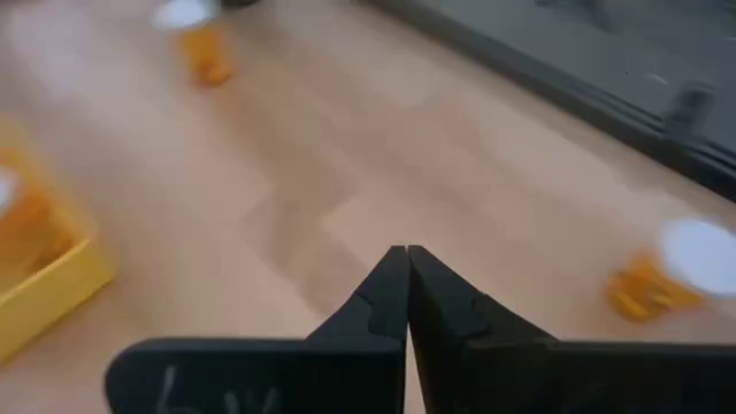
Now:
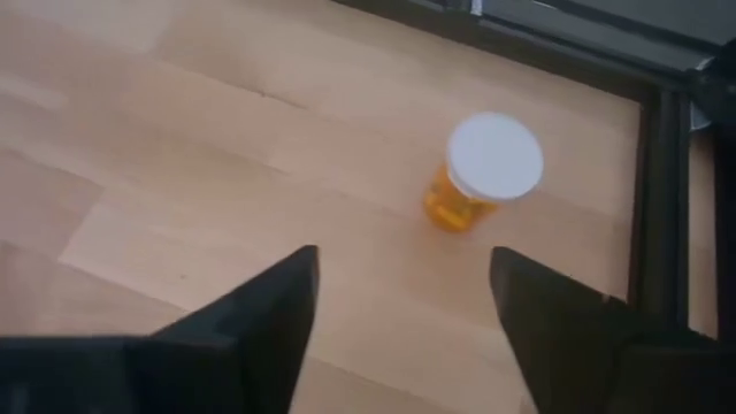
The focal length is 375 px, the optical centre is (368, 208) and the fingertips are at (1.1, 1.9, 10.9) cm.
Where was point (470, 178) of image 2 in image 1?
[690, 272]
